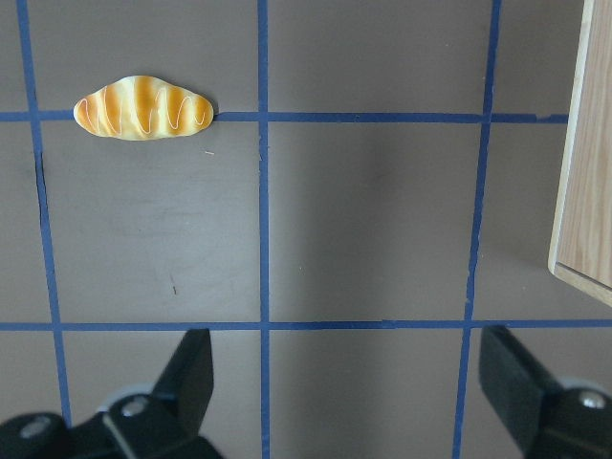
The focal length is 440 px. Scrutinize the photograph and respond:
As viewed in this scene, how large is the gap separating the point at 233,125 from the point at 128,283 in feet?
0.676

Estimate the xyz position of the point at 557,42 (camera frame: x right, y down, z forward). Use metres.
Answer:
(0.258, -0.196, 0.458)

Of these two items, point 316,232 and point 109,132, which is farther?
point 316,232

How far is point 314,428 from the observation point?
1.718 ft

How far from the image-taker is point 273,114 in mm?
458

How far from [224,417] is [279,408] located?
6.5 cm

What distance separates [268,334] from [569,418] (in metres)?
0.427

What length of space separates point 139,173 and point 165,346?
0.194m

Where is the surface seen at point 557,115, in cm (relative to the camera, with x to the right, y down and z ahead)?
(26.6, -12.4, 47.1)

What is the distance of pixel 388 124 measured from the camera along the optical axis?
1.529ft

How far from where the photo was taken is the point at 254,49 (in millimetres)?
446

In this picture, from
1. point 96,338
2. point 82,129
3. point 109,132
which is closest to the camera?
point 109,132

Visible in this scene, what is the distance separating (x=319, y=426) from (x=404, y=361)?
12.6 cm

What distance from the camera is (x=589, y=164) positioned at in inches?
17.47

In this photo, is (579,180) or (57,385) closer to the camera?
(579,180)

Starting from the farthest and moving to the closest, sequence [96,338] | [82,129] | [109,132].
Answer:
[96,338], [82,129], [109,132]

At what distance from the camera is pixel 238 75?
44.9 cm

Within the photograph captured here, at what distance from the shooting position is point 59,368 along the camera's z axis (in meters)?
0.499

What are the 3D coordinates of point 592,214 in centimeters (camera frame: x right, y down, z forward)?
(28.2, -1.6, 44.0)

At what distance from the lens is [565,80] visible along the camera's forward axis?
465mm

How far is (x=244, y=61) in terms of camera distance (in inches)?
17.60

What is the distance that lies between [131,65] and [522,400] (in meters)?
0.454
